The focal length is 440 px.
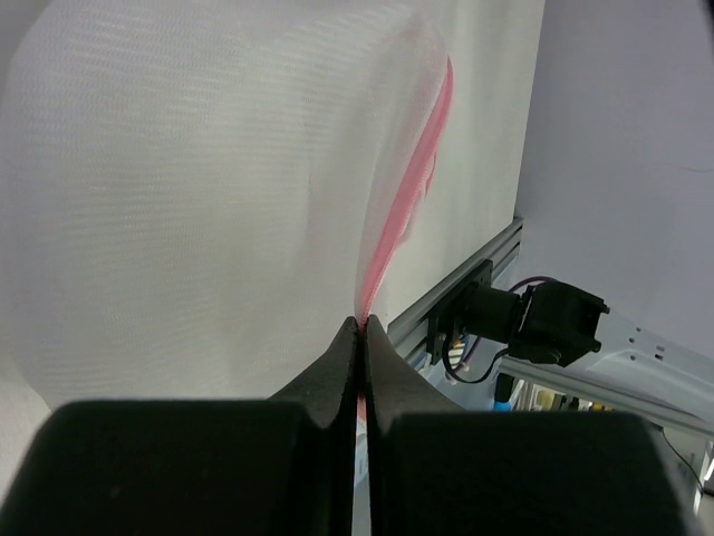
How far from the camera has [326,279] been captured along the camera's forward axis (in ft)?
0.935

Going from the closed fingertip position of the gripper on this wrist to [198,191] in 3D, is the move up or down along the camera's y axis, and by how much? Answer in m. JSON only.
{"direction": "up", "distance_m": 0.052}

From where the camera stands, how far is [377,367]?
0.321 feet

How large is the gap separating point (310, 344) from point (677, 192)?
63.3 cm

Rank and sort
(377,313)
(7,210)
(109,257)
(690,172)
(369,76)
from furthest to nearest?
(690,172), (377,313), (369,76), (109,257), (7,210)

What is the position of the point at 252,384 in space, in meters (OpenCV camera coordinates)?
(-0.062, 0.064, 0.245)

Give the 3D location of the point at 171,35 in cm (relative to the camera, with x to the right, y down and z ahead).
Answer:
(-7.1, -8.7, 16.1)

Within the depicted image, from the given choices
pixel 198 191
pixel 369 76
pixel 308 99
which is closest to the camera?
pixel 198 191

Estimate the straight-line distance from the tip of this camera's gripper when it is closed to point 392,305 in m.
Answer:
0.236

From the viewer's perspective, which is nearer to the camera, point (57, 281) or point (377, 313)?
point (57, 281)

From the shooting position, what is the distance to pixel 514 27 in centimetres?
51.0

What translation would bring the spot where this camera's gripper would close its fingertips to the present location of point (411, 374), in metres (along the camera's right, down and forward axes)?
(0.012, 0.004, -0.055)

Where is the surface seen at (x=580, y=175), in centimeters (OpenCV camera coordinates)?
(34.9, -15.1, 69.7)

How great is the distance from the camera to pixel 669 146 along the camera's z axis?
0.626 meters

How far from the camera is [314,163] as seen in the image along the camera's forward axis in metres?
0.248

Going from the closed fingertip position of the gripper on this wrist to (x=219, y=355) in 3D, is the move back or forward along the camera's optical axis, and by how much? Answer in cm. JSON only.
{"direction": "forward", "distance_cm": 6.8}

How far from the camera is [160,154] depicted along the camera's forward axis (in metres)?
0.167

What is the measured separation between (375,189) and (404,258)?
9.7cm

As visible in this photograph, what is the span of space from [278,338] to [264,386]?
0.029 meters

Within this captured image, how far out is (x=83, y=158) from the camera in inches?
5.67

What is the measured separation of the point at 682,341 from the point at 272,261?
744 millimetres

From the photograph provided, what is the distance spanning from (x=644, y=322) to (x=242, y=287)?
734 millimetres

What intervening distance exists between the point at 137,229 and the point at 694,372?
20.58 inches

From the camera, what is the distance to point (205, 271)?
0.199 meters

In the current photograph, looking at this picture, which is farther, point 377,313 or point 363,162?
point 377,313

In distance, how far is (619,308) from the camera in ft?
2.414

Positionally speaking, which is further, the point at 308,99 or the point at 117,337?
the point at 308,99
